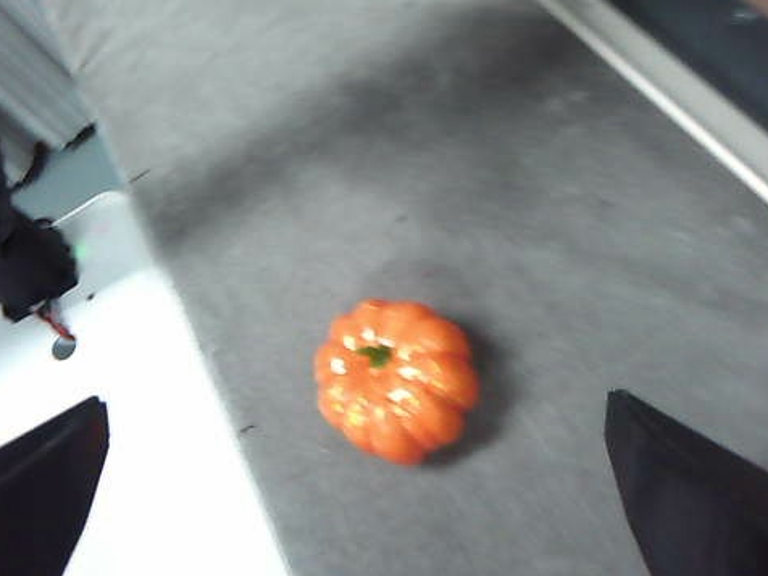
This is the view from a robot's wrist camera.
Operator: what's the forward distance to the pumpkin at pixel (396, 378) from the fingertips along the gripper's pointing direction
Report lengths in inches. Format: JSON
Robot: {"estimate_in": 8.2}
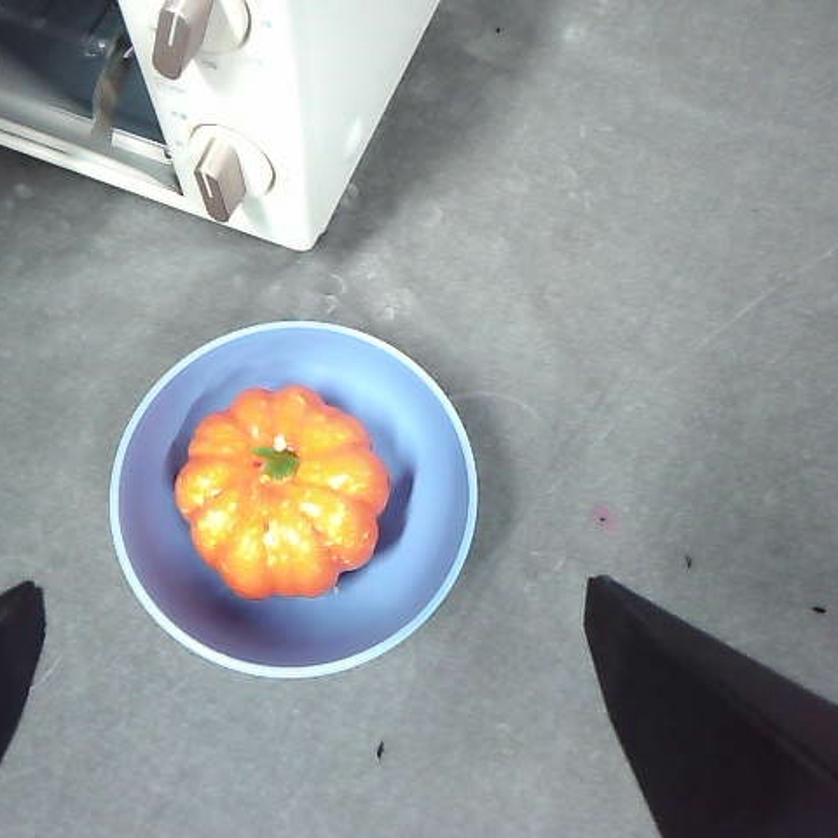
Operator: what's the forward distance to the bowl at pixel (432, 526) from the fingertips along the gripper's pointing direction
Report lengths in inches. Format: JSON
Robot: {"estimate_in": 6.8}
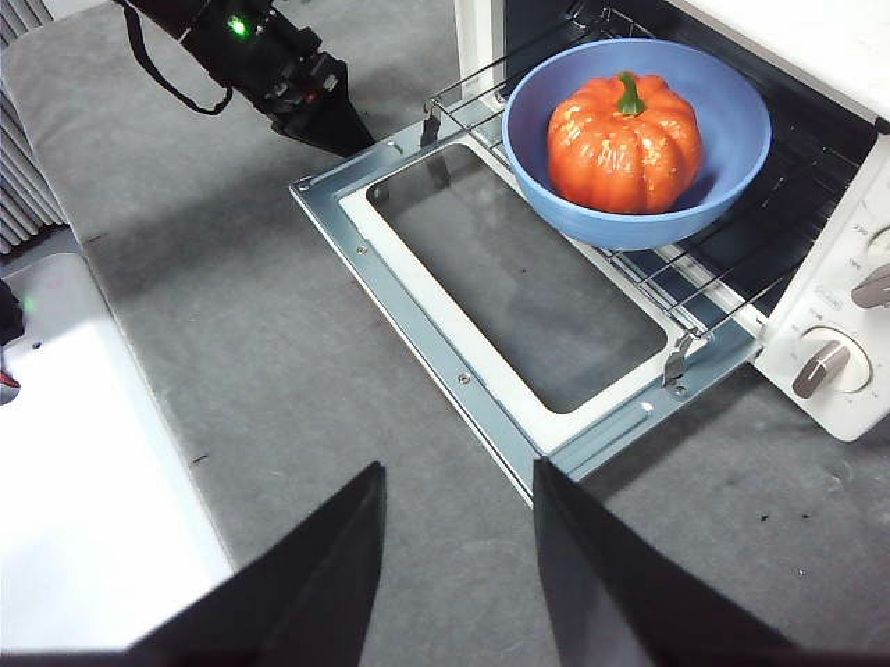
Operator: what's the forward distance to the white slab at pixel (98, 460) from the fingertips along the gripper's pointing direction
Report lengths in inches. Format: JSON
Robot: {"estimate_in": 9.3}
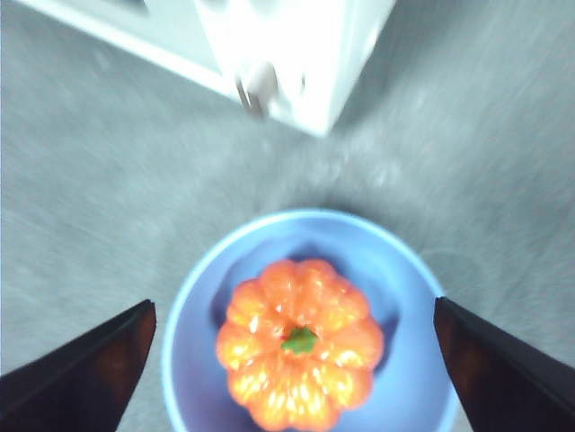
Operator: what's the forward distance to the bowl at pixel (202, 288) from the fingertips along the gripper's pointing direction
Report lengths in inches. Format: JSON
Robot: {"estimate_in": 2.9}
